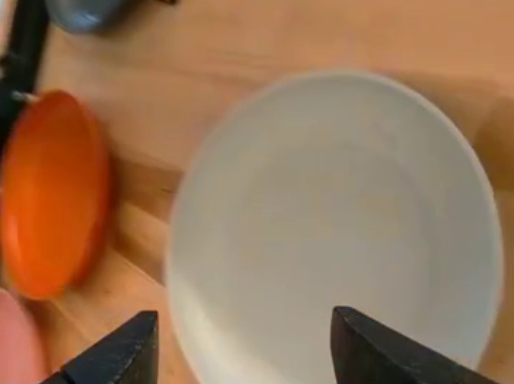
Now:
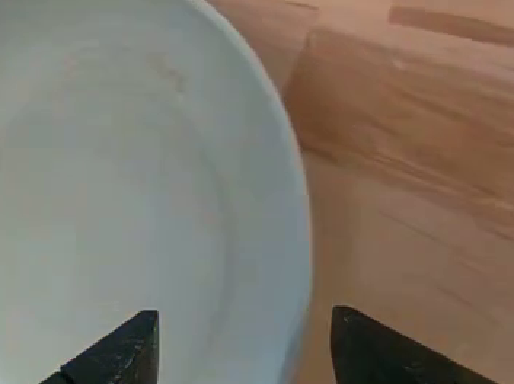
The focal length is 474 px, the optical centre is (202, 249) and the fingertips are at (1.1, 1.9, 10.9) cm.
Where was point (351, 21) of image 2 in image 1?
out of view
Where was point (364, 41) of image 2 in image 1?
out of view
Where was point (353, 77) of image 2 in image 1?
out of view
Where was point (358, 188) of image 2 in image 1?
out of view
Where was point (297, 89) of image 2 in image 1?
[484, 143]
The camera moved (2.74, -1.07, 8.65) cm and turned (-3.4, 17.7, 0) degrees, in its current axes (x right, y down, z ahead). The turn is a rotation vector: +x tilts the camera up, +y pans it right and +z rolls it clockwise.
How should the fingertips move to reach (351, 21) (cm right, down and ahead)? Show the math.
In image 1: out of view, so can't triangulate
Depth: about 14.3 cm
Right of the camera = (x - centre x) * depth / focal length = (351 - 202) * 14.3 / 474 = 4.5 cm
Down from the camera = (y - centre y) * depth / focal length = (21 - 249) * 14.3 / 474 = -6.9 cm
From the fingertips = (right, down, depth) - fingertips = (4.5, -6.9, 14.3) - (1.1, 1.9, 10.9) = (3.4, -8.8, 3.4) cm
Would closing now pinch that exact spot? no
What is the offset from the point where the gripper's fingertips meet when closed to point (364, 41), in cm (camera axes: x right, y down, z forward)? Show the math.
In image 1: out of view, so can't triangulate
Depth: about 14.1 cm
Right of the camera = (x - centre x) * depth / focal length = (364 - 202) * 14.1 / 474 = 4.8 cm
Down from the camera = (y - centre y) * depth / focal length = (41 - 249) * 14.1 / 474 = -6.2 cm
From the fingertips = (right, down, depth) - fingertips = (4.8, -6.2, 14.1) - (1.1, 1.9, 10.9) = (3.7, -8.1, 3.2) cm
Would closing now pinch that exact spot? no
